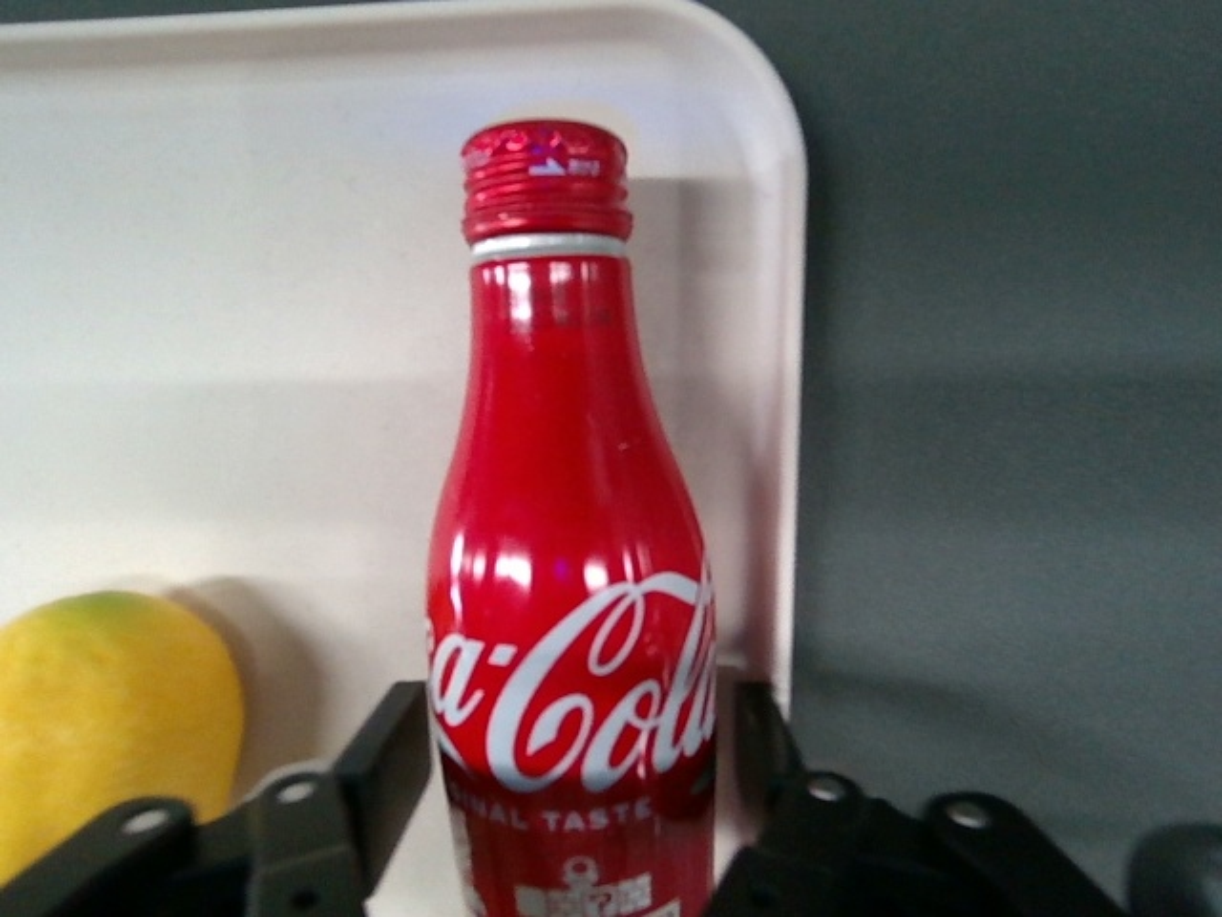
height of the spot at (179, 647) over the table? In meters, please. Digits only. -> 0.024
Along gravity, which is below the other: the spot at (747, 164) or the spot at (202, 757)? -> spot at (747, 164)
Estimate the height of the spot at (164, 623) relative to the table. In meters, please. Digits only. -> 0.023
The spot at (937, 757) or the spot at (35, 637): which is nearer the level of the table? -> spot at (937, 757)
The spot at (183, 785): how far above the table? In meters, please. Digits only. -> 0.030
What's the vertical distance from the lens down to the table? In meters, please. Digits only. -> 0.159
